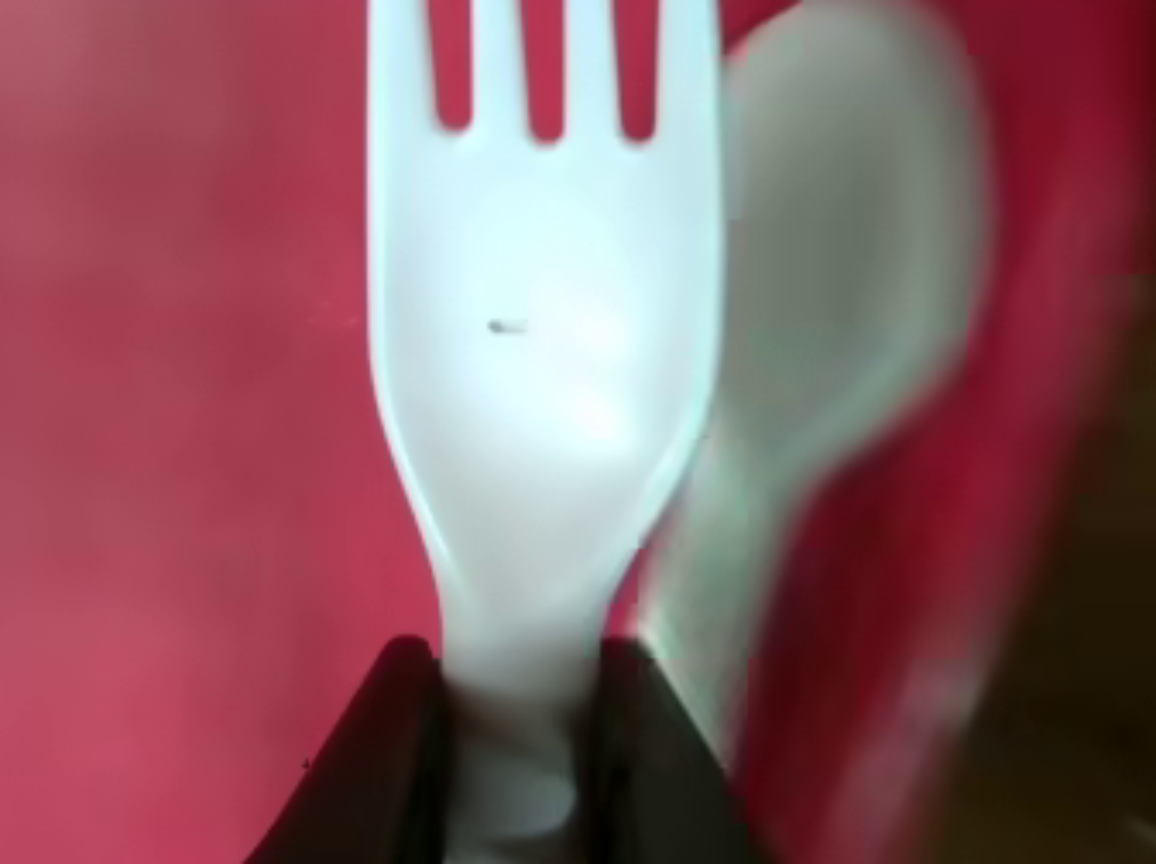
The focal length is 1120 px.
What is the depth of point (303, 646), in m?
0.148
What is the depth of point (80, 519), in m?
0.145
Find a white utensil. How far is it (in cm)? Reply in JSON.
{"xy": [547, 241], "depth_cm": 8.7}
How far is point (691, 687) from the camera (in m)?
0.135
